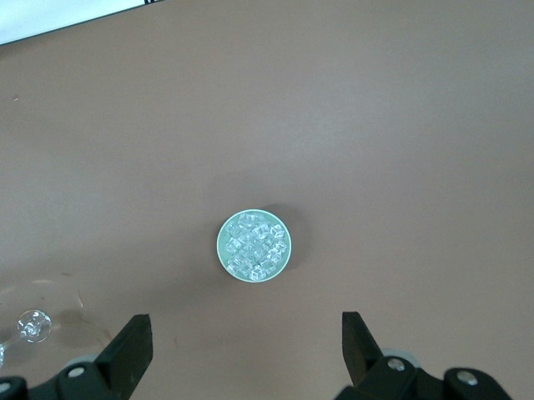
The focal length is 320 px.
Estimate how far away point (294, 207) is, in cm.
62.3
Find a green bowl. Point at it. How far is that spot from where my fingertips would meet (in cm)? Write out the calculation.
Where the fingertips would meet: at (247, 318), depth ≈ 16.4 cm
Green bowl: at (273, 220), depth ≈ 58.6 cm
Ahead = object depth − fingertip depth = 58.6 − 16.4 = 42.2 cm
Right of the fingertips ≈ 1.9 cm
Down from the fingertips ≈ -2.5 cm
Total distance = √(ahead² + right² + down²) = √(42.2² + 1.9² + (-2.5)²) = 42.3 cm
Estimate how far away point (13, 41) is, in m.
0.605
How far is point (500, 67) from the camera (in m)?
0.587
